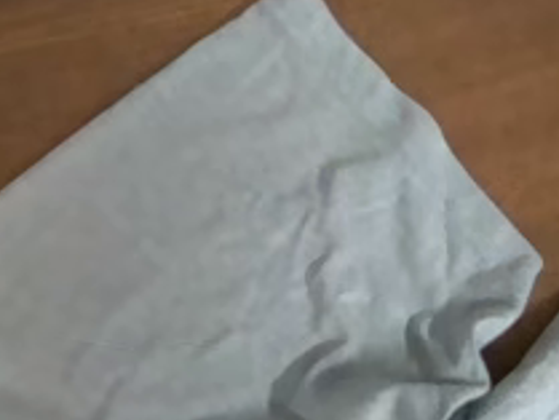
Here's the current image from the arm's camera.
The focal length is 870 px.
The camera depth at pixel (544, 207) is 36.9cm.
Pixel (458, 258) appears at a camera distance of 35.1cm.
The distance between the lens and pixel (100, 303) is 31.0cm.
distance from pixel (33, 325) to pixel (169, 381) is roughly 5.3cm
Seen from the camera, pixel (300, 70) lies at a depth of 35.8cm.
